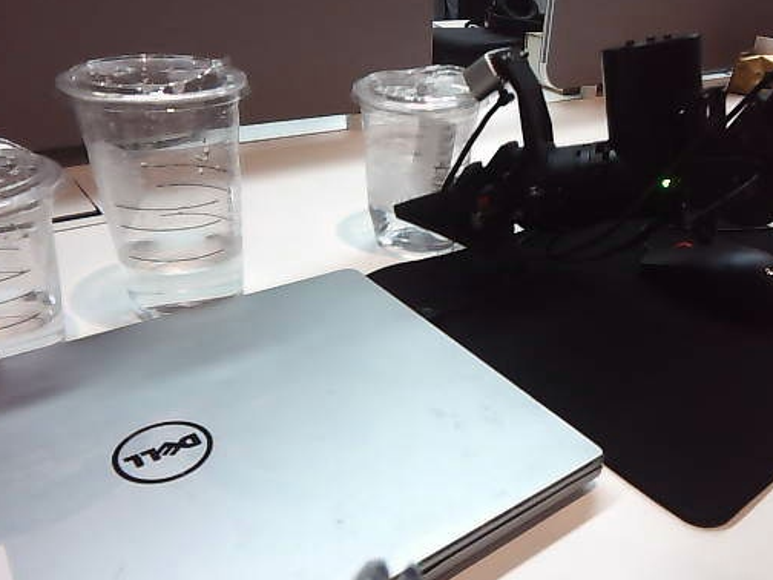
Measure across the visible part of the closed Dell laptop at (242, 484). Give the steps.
True size ≈ 23.1 cm
Endpoints: (5, 548), (540, 406)
Size in pixels = √((540 − 5)² + (548 − 406)²) = 554 px
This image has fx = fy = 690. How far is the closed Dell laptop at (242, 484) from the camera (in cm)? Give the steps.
Distance from the camera = focal length × true size / size in pixels = 690 × 23.1 / 554 = 28.8 cm
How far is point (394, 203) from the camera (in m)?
0.514
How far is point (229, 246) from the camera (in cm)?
42.1
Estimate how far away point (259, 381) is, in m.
0.355
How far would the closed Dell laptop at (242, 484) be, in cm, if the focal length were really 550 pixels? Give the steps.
Distance from the camera = focal length × true size / size in pixels = 550 × 23.1 / 554 = 22.9 cm
